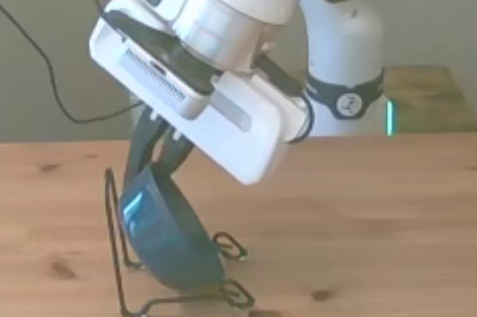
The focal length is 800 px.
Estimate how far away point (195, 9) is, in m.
0.611
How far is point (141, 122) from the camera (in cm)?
70.5
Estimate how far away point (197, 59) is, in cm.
63.8
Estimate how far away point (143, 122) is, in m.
0.704
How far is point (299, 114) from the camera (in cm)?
63.4
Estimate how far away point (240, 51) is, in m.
0.621
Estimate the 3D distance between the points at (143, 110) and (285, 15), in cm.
15.7
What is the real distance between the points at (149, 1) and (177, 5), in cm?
3.2
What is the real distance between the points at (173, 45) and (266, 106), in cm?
9.3
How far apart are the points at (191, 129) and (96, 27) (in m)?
0.124
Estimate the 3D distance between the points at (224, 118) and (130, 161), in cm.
11.4
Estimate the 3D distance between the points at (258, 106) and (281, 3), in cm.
8.2
